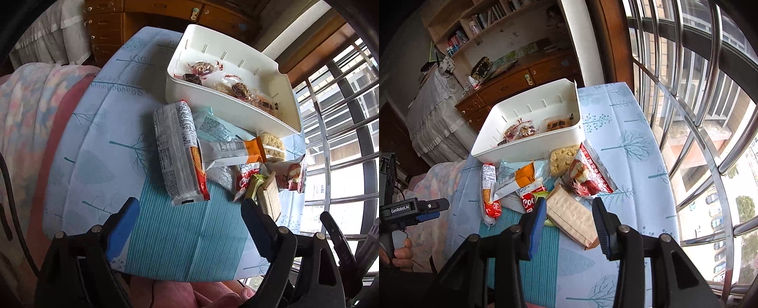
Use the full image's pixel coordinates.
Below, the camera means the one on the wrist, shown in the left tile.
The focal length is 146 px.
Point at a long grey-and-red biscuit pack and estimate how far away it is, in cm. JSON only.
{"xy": [178, 154], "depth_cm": 20.5}
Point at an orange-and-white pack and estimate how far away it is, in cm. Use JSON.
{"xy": [232, 151], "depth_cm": 22.0}
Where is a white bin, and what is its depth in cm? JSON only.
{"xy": [227, 111], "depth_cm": 25.2}
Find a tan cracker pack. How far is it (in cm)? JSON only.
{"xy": [269, 199], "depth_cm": 24.1}
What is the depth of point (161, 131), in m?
0.22
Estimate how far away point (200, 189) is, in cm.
19.6
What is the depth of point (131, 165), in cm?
23.2
